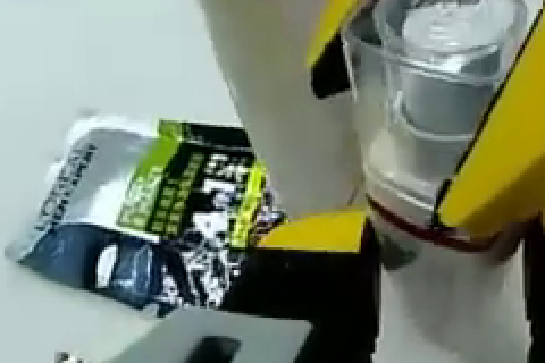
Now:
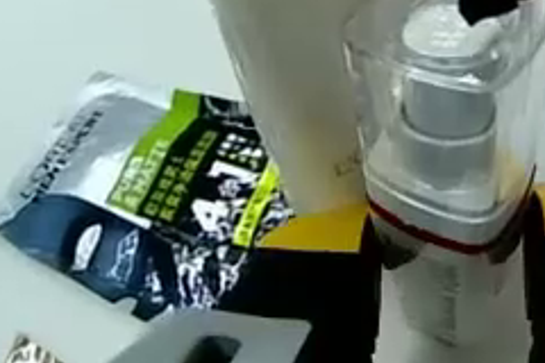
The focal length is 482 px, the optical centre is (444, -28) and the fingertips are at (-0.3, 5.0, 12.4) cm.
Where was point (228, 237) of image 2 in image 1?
[226, 242]
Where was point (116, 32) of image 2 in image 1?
[94, 69]
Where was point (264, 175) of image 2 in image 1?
[250, 183]
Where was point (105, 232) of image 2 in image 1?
[120, 251]
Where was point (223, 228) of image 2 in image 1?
[221, 235]
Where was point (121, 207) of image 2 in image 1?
[131, 227]
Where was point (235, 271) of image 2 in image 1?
[236, 271]
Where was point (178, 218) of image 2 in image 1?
[182, 231]
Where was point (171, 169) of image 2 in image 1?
[168, 189]
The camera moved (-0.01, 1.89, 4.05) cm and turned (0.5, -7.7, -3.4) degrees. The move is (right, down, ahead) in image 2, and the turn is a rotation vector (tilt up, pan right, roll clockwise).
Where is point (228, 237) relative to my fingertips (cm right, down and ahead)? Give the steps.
In image 1: (226, 242)
Lens distortion: too large to triangulate
Depth ~ 14.5 cm
Right of the camera ~ -8.0 cm
Down from the camera ~ 9.8 cm
From the fingertips = (right, down, depth) - fingertips = (-8.0, 9.8, 14.5) - (-0.3, 5.0, 12.4) = (-7.7, 4.8, 2.1) cm
Is that point where the fingertips would close? no
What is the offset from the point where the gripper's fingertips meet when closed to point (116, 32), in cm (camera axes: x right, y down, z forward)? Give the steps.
In image 1: (94, 69)
Lens distortion: too large to triangulate
Depth ~ 25.5 cm
Right of the camera ~ -21.0 cm
Down from the camera ~ 3.9 cm
From the fingertips = (right, down, depth) - fingertips = (-21.0, 3.9, 25.5) - (-0.3, 5.0, 12.4) = (-20.7, -1.1, 13.1) cm
Is that point where the fingertips would close? no
